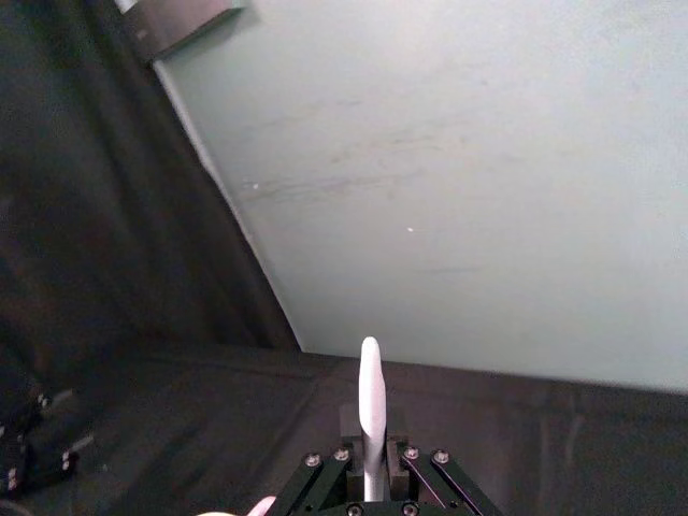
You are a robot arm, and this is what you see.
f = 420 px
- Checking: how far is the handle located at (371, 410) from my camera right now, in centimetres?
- 14.7 cm
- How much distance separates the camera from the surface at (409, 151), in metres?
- 0.704 m
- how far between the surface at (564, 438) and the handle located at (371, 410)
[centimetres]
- 29.0 cm
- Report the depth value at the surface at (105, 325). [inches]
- 35.7 in
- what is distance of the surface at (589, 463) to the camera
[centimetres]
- 32.9 cm
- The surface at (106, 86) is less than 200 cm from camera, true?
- Yes
